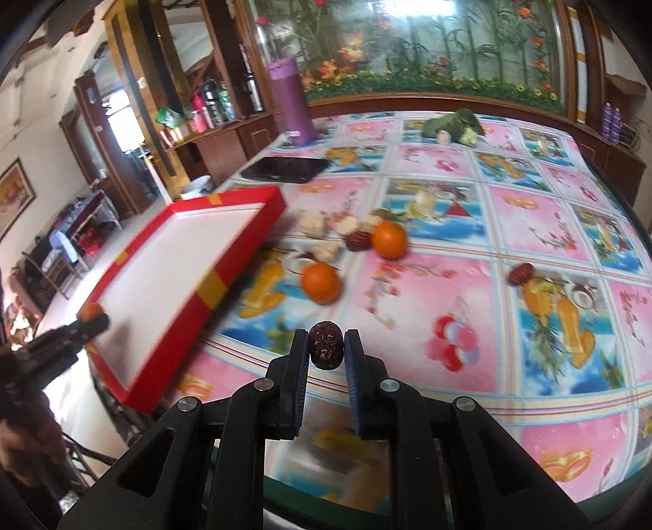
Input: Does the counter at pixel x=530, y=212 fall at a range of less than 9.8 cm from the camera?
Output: No.
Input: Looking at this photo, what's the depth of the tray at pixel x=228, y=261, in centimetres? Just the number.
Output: 20.8
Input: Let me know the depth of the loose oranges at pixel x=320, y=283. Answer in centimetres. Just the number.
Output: 19.2
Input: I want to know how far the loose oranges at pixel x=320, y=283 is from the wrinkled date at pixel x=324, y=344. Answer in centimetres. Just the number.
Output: 8.1
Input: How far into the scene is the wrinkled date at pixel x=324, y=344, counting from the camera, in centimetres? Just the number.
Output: 11.6
